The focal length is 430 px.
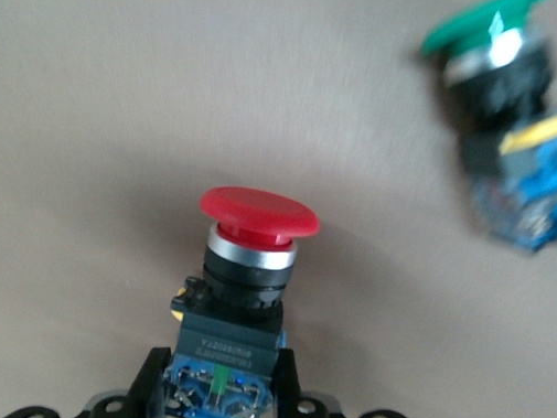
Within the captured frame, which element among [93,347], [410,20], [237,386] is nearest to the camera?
[237,386]

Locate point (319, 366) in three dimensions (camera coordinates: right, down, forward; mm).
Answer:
(17, 67, 180)

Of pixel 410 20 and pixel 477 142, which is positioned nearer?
pixel 477 142

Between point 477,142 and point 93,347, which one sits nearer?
point 477,142

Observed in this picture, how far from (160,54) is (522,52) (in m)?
0.13

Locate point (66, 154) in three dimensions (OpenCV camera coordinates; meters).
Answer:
(-0.089, -0.023, 0.174)

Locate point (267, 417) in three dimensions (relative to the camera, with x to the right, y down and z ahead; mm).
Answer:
(-5, 90, 182)

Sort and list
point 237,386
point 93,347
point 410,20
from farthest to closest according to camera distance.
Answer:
point 93,347 → point 410,20 → point 237,386

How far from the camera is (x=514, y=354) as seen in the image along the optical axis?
176 millimetres

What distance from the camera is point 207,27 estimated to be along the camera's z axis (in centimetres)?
16.6

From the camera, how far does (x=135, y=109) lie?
17.1cm

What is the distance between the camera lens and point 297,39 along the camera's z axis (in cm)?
16.5

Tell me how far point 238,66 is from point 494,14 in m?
0.09

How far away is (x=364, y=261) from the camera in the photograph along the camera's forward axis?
17.4cm

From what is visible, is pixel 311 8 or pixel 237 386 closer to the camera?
pixel 237 386

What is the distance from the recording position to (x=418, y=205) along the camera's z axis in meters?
0.17

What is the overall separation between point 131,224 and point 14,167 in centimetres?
5.6

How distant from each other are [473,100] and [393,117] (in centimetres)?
3.3

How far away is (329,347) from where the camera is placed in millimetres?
179

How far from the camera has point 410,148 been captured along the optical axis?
0.551ft

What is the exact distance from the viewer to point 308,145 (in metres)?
0.17

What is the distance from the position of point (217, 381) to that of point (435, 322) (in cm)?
9.3

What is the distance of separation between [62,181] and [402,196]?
140 millimetres
